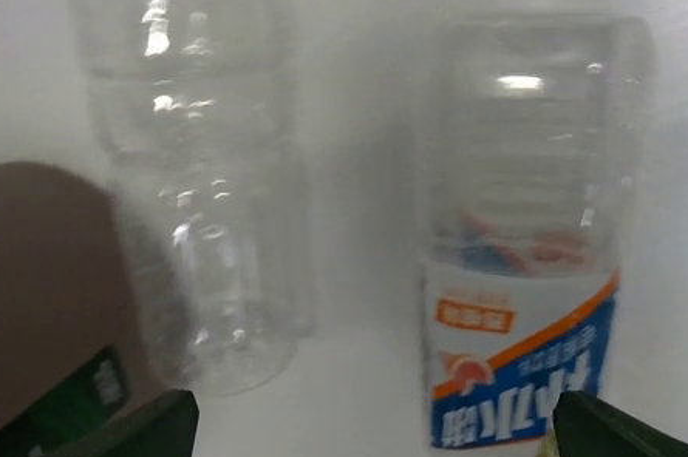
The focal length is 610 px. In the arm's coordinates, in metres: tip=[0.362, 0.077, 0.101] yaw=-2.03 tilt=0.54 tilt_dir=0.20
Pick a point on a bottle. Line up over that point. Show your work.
Bottle: pixel (183, 31)
Spot straight below the gripper: (430, 316)
Offset right in the image ≈ -0.119 m
Offset up in the image ≈ 0.082 m
Image right, in the arm's axes = (cos(yaw), sin(yaw)) = (cos(-2.03), sin(-2.03)) = (-0.443, -0.896)
Image up, in the arm's axes = (-sin(yaw), cos(yaw)) = (0.896, -0.443)
Move = offset right * image right + offset up * image up = -0.119 * (-0.443, -0.896) + 0.082 * (0.896, -0.443) = (0.126, 0.070) m
New position = tip + move = (0.362, 0.077) + (0.126, 0.070) = (0.488, 0.147) m
Length of the move = sqrt(0.126^2 + 0.070^2) = 0.144 m
Lined up already (within 0.02 m)? 0.144 >= 0.02, so no
